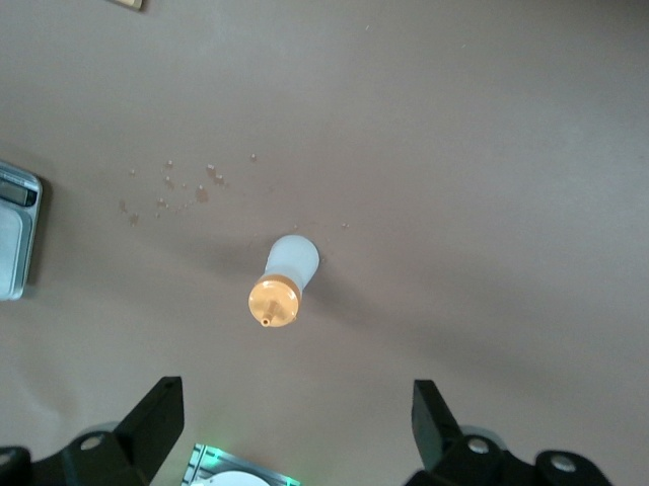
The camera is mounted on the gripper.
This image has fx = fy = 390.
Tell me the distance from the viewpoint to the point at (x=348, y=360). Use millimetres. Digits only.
602
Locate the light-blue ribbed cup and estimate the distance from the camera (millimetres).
No light-blue ribbed cup visible
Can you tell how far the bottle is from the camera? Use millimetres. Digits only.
418
